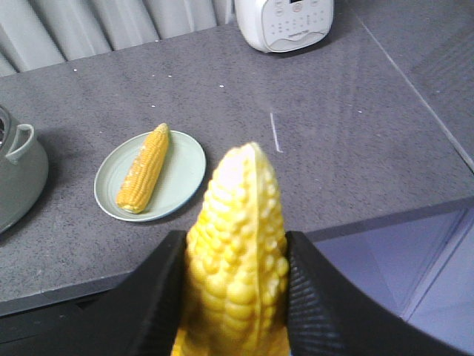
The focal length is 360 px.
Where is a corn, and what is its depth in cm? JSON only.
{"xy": [135, 192], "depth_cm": 57.2}
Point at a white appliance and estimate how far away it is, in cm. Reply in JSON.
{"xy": [272, 25], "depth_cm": 73.3}
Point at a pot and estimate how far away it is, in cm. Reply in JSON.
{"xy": [24, 159], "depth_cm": 59.9}
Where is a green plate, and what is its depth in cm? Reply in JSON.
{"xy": [181, 173], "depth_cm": 62.8}
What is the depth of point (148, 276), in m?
0.086
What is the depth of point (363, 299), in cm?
8.0
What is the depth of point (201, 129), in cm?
70.4
